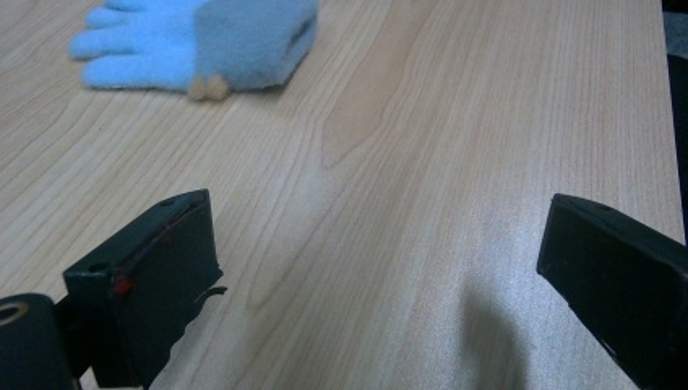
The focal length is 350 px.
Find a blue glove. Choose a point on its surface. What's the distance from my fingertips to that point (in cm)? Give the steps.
Where the fingertips would meet: at (374, 218), depth ≈ 11.4 cm
Blue glove: at (206, 47), depth ≈ 16.5 cm
Ahead = object depth − fingertip depth = 16.5 − 11.4 = 5.1 cm
Right of the fingertips ≈ -7.4 cm
Down from the fingertips ≈ -7.7 cm
Distance = √(ahead² + right² + down²) = √(5.1² + (-7.4)² + (-7.7)²) = 11.8 cm
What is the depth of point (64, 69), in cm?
18.1
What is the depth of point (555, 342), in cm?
10.3
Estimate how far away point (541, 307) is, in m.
0.11
